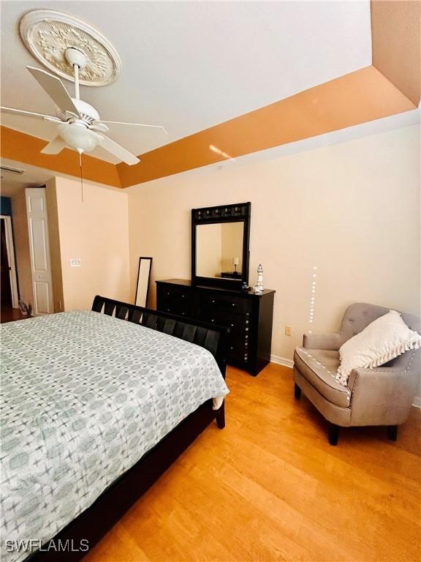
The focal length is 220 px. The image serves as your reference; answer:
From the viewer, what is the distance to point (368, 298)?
6.99 ft

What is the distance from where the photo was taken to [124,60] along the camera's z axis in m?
1.54

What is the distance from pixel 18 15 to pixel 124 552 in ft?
9.39

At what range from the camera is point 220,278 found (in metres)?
2.91

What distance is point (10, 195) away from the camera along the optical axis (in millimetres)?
4480

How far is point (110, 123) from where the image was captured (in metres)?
1.51

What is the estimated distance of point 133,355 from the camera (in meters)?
1.39

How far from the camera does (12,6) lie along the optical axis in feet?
4.02

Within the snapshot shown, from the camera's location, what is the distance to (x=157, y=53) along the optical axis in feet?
4.87

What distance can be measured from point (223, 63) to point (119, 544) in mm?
2836

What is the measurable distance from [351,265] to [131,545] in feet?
8.26

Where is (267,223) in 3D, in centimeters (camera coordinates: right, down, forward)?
(68, -68, 262)

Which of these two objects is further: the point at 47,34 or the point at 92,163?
the point at 92,163

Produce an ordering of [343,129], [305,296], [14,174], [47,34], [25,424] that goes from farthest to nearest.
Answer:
[14,174], [305,296], [343,129], [47,34], [25,424]

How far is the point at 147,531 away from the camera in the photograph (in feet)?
3.52

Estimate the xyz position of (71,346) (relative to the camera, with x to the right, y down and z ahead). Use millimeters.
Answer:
(-955, 448, 1511)

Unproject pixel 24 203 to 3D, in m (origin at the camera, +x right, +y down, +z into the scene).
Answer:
(-3.36, -1.41, 3.98)

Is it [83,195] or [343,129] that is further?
[83,195]

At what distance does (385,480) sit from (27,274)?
581cm

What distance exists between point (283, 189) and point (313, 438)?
2355mm

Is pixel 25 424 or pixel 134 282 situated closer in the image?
pixel 25 424

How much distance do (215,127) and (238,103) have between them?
1.34 feet

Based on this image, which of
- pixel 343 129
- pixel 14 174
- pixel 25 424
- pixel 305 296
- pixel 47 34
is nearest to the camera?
pixel 25 424
